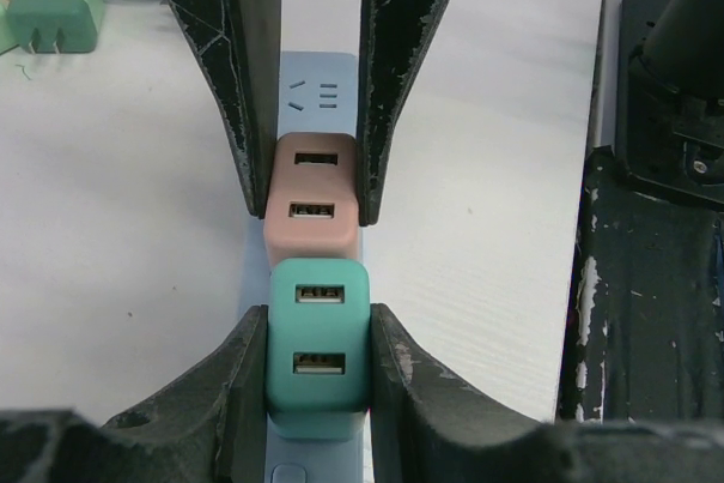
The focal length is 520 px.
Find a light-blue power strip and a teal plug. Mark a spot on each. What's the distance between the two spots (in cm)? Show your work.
Light-blue power strip: pixel (311, 468), depth ~ 14.7 cm
Teal plug: pixel (318, 312), depth ~ 12.7 cm
Gap across the image ~ 4.7 cm
Depth gap = 14.7 - 12.7 = 2.0 cm
Straight-line distance = sqrt(gap across the image**2 + depth gap**2) = sqrt(4.7**2 + 2.0**2) = 5.1 cm
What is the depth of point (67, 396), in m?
0.190
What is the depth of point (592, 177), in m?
0.270
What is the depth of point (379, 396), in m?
0.107
